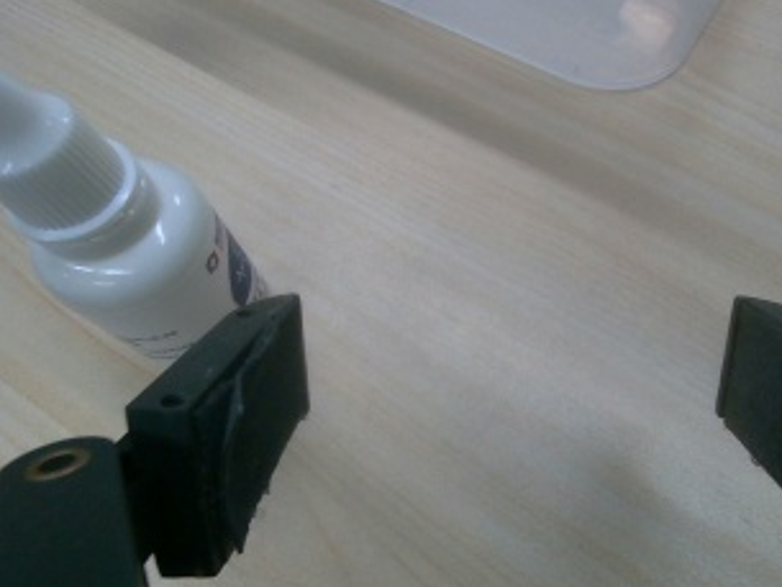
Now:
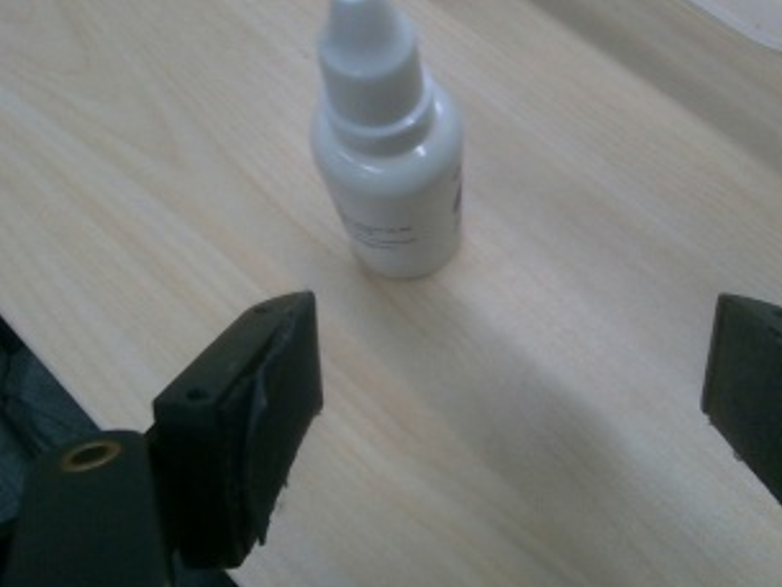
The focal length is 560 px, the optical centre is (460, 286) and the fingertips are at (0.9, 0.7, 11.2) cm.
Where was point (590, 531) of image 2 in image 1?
out of view
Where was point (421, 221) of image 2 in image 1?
[186, 321]
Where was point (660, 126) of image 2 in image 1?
[489, 180]
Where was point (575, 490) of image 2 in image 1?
out of view
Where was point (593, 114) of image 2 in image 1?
[419, 177]
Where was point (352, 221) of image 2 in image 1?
[118, 336]
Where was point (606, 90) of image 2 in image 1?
[430, 152]
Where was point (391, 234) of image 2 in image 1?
[157, 342]
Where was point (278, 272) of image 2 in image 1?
[79, 401]
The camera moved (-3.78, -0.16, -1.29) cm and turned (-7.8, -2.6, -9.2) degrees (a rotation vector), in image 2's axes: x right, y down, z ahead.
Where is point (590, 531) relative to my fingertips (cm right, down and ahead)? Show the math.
Match in image 1: out of view, so can't triangulate
Depth by eye ~ 13.3 cm
Right of the camera = (x - centre x) * depth / focal length = (590 - 460) * 13.3 / 560 = 3.1 cm
Down from the camera = (y - centre y) * depth / focal length = (531 - 286) * 13.3 / 560 = 5.8 cm
From the fingertips = (right, down, depth) - fingertips = (3.1, 5.8, 13.3) - (0.9, 0.7, 11.2) = (2.2, 5.1, 2.1) cm
Between the fingers? no
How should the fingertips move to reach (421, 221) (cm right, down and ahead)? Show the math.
Match in image 1: (186, 321)
Lens distortion: small
With the camera's turn undone = (186, 321) rotated by (7.8, 2.6, 9.2) degrees = (219, 203)
Disparity in x = 219 - 421 = -202 px
Pixels from centre = 219 - 460 = -241 px
Depth = (focal length * move right - pixels from centre * move ahead) / disparity = (560 * (-3.78) - (-241) * (-1.29)) / (-202) = (-2116.8 - 310.89) / (-202) = -2427.69 / (-202) = 12.0 cm
Right of the camera = (x - centre x) * depth / focal length = (421 - 460) * 12.0 / 560 = -0.8 cm
Down from the camera = (y - centre y) * depth / focal length = (221 - 286) * 12.0 / 560 = -1.4 cm
From the fingertips = (right, down, depth) - fingertips = (-0.8, -1.4, 12.0) - (0.9, 0.7, 11.2) = (-1.7, -2.1, 0.8) cm
Between the fingers? maybe
